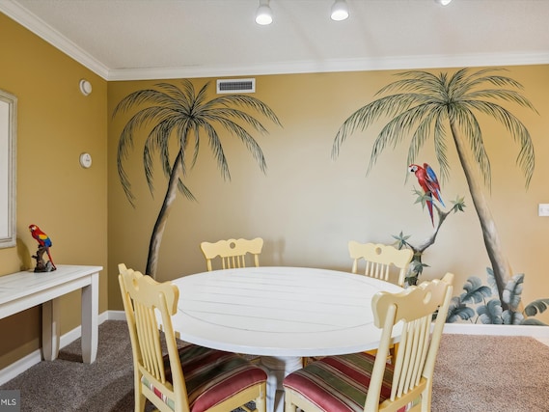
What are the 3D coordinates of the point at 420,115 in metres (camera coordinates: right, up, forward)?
(1.38, 0.86, 2.92)

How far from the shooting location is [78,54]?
2610mm

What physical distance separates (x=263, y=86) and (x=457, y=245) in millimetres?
2407

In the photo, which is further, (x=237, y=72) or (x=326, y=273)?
(x=237, y=72)

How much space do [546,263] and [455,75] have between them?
1921 mm

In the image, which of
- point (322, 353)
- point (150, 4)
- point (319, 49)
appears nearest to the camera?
point (322, 353)

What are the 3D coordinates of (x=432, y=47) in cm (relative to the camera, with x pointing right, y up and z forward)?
(138, 138, 269)

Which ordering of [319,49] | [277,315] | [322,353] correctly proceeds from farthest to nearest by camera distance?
[319,49]
[277,315]
[322,353]

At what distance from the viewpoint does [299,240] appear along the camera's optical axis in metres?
3.01

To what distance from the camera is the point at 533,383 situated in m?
2.14

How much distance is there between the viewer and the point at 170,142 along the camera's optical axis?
303 centimetres

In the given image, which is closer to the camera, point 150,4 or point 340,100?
point 150,4

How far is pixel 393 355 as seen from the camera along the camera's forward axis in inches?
69.4

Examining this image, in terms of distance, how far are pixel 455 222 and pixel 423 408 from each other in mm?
2089

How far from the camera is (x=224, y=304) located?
147cm

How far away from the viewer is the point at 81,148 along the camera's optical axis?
271 cm

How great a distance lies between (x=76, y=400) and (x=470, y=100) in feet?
12.8

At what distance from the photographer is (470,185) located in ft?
9.51

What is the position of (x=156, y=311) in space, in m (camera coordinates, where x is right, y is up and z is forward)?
(-0.50, -0.45, 1.26)

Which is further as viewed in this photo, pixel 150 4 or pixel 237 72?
pixel 237 72

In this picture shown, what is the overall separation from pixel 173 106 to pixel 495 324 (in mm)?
3741

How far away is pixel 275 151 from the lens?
9.90 ft

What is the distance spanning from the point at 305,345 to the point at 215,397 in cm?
43
